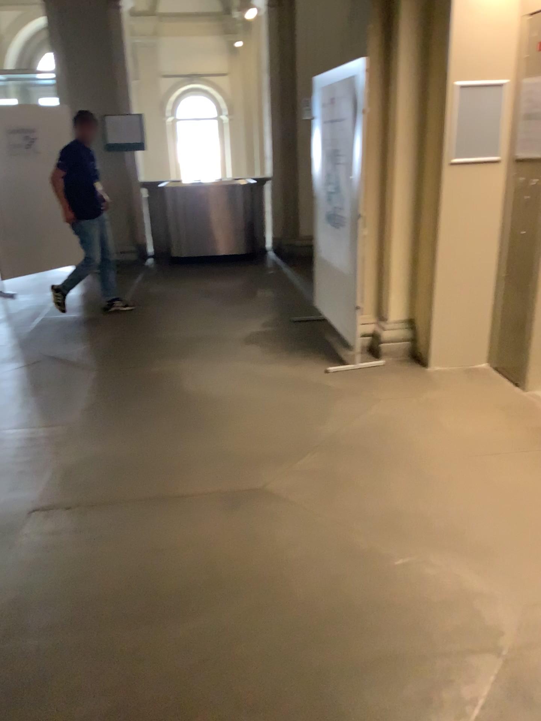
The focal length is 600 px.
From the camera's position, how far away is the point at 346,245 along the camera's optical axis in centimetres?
443

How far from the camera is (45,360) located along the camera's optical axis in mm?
4461

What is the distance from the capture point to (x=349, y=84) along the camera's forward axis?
4.09 m

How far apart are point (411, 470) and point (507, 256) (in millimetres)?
1688

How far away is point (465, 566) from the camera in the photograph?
7.29 feet

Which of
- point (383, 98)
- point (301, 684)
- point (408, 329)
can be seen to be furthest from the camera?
point (408, 329)

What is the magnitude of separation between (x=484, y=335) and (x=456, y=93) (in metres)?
1.54

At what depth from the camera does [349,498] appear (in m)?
2.66

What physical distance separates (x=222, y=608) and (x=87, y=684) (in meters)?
0.48

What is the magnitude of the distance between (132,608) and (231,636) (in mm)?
376

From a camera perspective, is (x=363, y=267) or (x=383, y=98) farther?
(x=363, y=267)

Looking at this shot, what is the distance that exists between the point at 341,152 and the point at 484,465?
8.22 feet

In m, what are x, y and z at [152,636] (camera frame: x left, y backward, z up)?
(0.39, -1.96, -0.91)

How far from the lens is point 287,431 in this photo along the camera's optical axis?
10.8 ft

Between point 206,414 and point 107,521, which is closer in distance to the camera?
point 107,521

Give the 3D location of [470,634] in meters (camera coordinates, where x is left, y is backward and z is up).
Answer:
(-0.64, -1.93, -0.89)

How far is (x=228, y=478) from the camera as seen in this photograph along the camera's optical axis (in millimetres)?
2846

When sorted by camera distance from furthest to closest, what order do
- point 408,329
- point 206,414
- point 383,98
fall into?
point 408,329
point 383,98
point 206,414

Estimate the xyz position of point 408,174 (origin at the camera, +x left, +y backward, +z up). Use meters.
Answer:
(-0.91, -3.98, 1.22)

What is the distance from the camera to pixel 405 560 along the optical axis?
226 cm

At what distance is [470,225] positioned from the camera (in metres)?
3.77

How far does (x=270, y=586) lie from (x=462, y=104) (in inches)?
114
